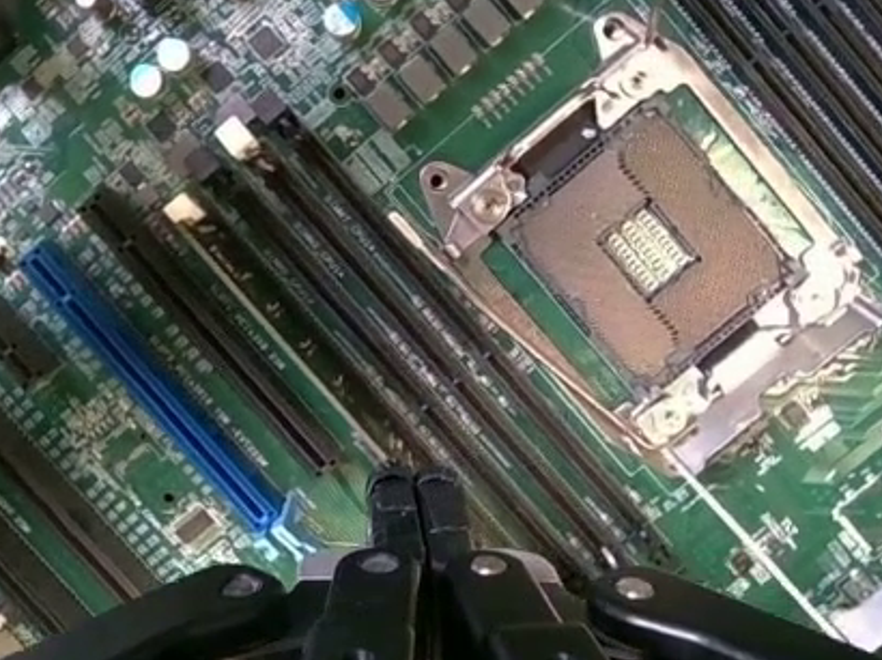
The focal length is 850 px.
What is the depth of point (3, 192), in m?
0.215
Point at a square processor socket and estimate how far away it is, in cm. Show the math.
Location: (639, 237)
Edges: (576, 163), (728, 339)
Size in pixels = √((728 - 576)² + (339 - 163)²) = 233 px
Real size ≈ 5.8 cm
Distance from the camera = focal length · real size / size in pixels = 850 · 5.8 / 233 = 21.2 cm
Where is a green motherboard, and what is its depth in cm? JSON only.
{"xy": [870, 465], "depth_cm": 21.3}
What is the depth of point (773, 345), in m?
0.204
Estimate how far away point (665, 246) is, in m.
0.209
